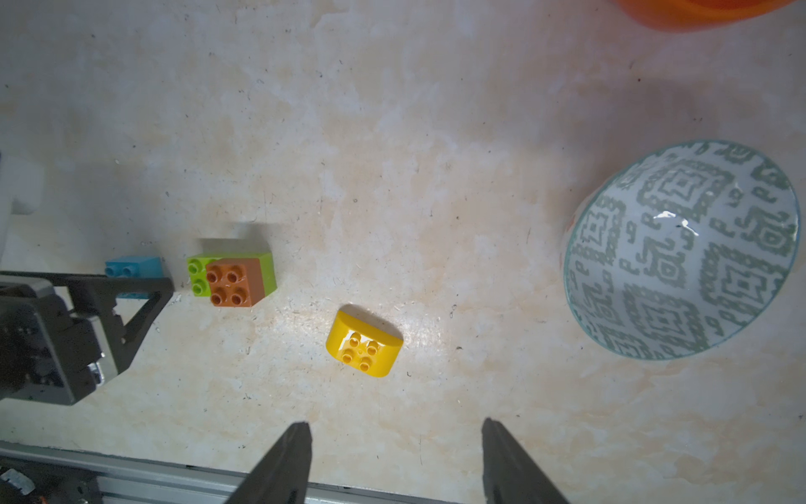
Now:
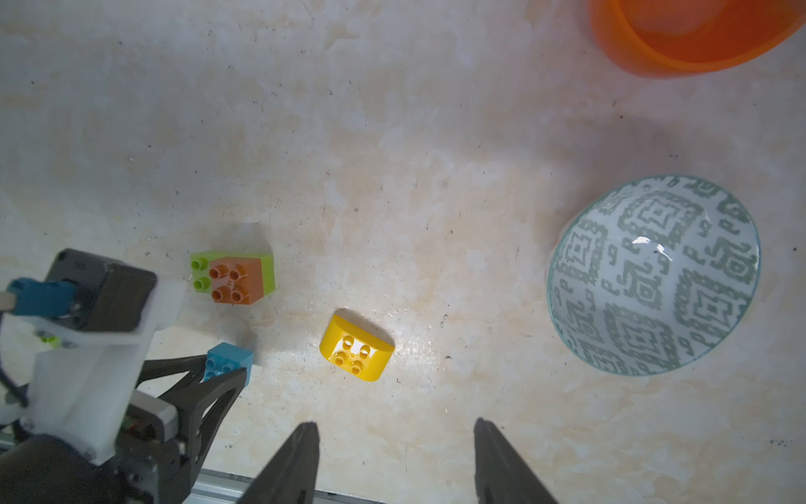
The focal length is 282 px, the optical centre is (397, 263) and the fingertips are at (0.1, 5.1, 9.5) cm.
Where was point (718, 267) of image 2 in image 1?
[750, 239]
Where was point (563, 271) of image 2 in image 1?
[578, 252]
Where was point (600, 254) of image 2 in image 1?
[617, 232]
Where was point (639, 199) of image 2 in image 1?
[661, 170]
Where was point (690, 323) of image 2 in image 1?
[718, 301]
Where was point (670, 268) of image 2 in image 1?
[694, 243]
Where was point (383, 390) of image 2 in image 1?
[393, 385]
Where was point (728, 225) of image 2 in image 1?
[763, 193]
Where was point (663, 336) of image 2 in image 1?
[688, 316]
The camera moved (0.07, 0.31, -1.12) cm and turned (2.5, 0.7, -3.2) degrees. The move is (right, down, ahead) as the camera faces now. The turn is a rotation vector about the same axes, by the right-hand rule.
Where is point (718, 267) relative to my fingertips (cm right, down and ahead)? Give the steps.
In image 1: (750, 239)
Lens distortion: small
Corrected for the turn = (750, 239) rotated by (-2.5, -0.7, 3.2) degrees = (741, 271)
Parallax in x = 741 − 718 = 23 px
Pixels from centre = 741 − 397 = 344 px
Depth = (focal length × move right − pixels from centre × move ahead) / parallax = (282 × 0.07 − 344 × (-1.12)) / 23 = (19.74 − (-385.28)) / 23 = 405.02 / 23 = 17.6 cm
Right of the camera = (x − centre x) × depth / focal length = (718 − 397) × 17.6 / 282 = 20.0 cm
Down from the camera = (y − centre y) × depth / focal length = (267 − 263) × 17.6 / 282 = 0.2 cm
From the fingertips = (right, down, depth) − fingertips = (20.0, 0.2, 17.6) − (0.1, 5.1, 9.5) = (19.9, -4.9, 8.1) cm
Would closing now pinch that exact spot? no
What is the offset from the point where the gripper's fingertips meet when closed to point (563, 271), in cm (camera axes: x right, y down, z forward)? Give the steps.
In image 1: (578, 252)
Lens distortion: small
Corrected for the turn = (578, 252) rotated by (-2.5, -0.7, 3.2) degrees = (573, 274)
Parallax in x = 573 − 563 = 10 px
Pixels from centre = 573 − 397 = 176 px
Depth = (focal length × move right − pixels from centre × move ahead) / parallax = (282 × 0.07 − 176 × (-1.12)) / 10 = (19.74 − (-197.12)) / 10 = 216.86 / 10 = 21.7 cm
Right of the camera = (x − centre x) × depth / focal length = (563 − 397) × 21.7 / 282 = 12.8 cm
Down from the camera = (y − centre y) × depth / focal length = (271 − 263) × 21.7 / 282 = 0.6 cm
From the fingertips = (right, down, depth) − fingertips = (12.8, 0.6, 21.7) − (0.1, 5.1, 9.5) = (12.7, -4.5, 12.2) cm
Would closing now pinch that exact spot? no
